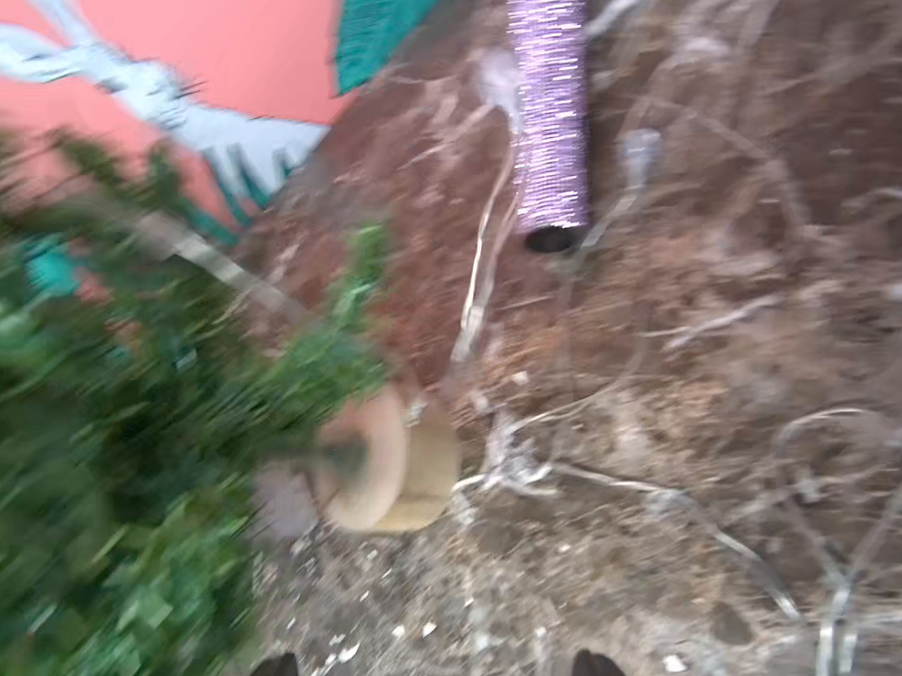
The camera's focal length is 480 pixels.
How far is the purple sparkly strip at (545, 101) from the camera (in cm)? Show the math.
Physical size ≈ 3.5 cm
Endpoints: (521, 101), (585, 101)
Size in the image = 585 − 521 = 64 px
Distance = focal length × physical size ÷ size in the image = 480 × 3.5 ÷ 64 = 26.2 cm
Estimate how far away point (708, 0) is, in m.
0.246
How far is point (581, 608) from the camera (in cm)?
24.7
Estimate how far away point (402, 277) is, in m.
0.380
